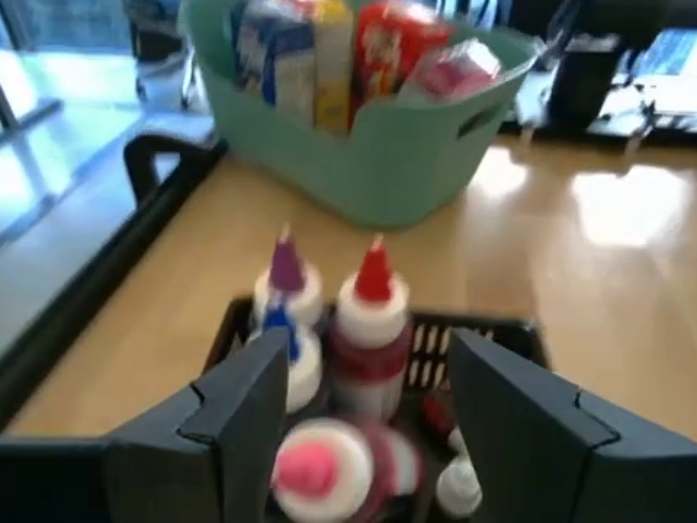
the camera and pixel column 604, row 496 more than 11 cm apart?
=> no
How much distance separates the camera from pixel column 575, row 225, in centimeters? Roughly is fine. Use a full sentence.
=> The distance from the camera to pixel column 575, row 225 is 40 cm.
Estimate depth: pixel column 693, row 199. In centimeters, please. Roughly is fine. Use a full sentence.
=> The camera sees pixel column 693, row 199 at a depth of 44 cm.
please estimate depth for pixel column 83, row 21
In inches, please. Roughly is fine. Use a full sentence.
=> In this image, the depth of pixel column 83, row 21 is roughly 125 in.
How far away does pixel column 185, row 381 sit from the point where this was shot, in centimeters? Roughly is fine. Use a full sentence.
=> The distance between the lens and pixel column 185, row 381 is 27 cm.
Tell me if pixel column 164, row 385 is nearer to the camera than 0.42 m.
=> yes
